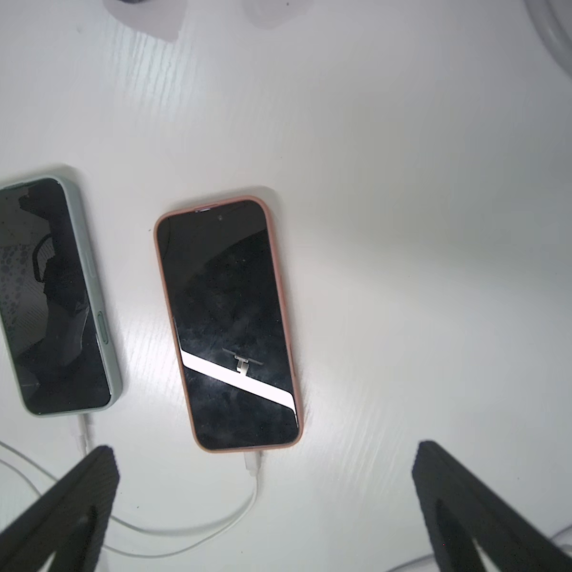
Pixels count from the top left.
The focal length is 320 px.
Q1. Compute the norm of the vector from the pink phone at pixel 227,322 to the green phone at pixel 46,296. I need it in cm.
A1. Approx. 13 cm.

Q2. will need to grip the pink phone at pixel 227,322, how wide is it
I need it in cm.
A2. Approx. 7 cm.

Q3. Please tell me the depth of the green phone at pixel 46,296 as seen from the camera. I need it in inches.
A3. Approx. 9 in.

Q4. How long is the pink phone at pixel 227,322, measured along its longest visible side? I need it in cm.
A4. Approx. 15 cm.

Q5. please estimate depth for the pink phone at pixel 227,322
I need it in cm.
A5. Approx. 20 cm.

